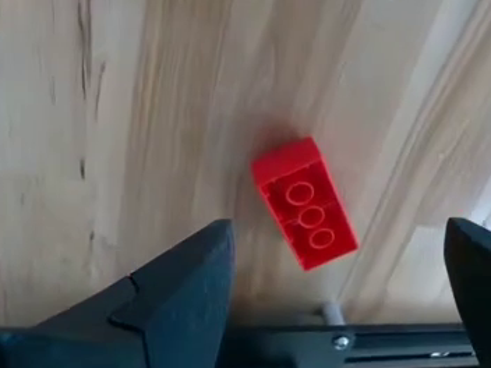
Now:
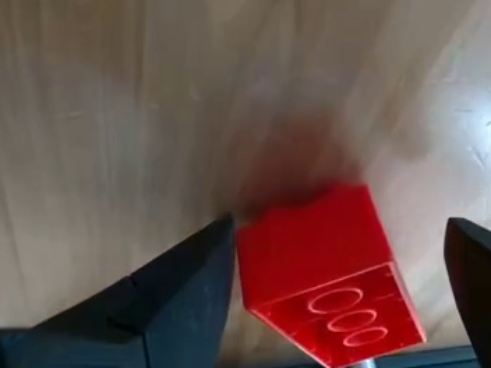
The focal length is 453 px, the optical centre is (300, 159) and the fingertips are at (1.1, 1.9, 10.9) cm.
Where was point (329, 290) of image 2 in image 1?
[296, 181]
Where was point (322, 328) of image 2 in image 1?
[296, 220]
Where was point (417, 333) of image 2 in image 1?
[354, 242]
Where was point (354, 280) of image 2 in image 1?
[307, 175]
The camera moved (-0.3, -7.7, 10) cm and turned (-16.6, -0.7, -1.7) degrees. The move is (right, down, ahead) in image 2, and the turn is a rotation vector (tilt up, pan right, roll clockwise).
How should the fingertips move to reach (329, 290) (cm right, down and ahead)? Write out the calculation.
Match in image 1: (296, 181)
Lens distortion: small
Corrected for the turn = (296, 181) rotated by (16.6, 0.7, 1.7) degrees = (303, 48)
Disparity in y = 48 - 290 = -242 px
Pixels from centre = 48 - 159 = -111 px
Depth = (focal length · move down - pixels from centre · move ahead) / disparity = (453 · (-7.7) - (-111) · 10) / (-242) = (-3488.1 - (-1110)) / (-242) = -2378.1 / (-242) = 9.8 cm
Right of the camera = (x - centre x) · depth / focal length = (329 - 300) · 9.8 / 453 = 0.6 cm
Down from the camera = (y - centre y) · depth / focal length = (290 - 159) · 9.8 / 453 = 2.8 cm
From the fingertips = (right, down, depth) - fingertips = (0.6, 2.8, 9.8) - (1.1, 1.9, 10.9) = (-0.5, 0.9, -1.1) cm
Between the fingers? yes
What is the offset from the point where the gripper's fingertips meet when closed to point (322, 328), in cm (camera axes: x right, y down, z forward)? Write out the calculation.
Match in image 1: (296, 220)
Lens distortion: small
Corrected for the turn = (296, 220) rotated by (16.6, 0.7, 1.7) degrees = (302, 88)
Disparity in y = 88 - 328 = -240 px
Pixels from centre = 88 - 159 = -71 px
Depth = (focal length · move down - pixels from centre · move ahead) / disparity = (453 · (-7.7) - (-71) · 10) / (-240) = (-3488.1 - (-710)) / (-240) = -2778.1 / (-240) = 11.6 cm
Right of the camera = (x - centre x) · depth / focal length = (322 - 300) · 11.6 / 453 = 0.6 cm
Down from the camera = (y - centre y) · depth / focal length = (328 - 159) · 11.6 / 453 = 4.3 cm
From the fingertips = (right, down, depth) - fingertips = (0.6, 4.3, 11.6) - (1.1, 1.9, 10.9) = (-0.5, 2.4, 0.7) cm
Between the fingers? no
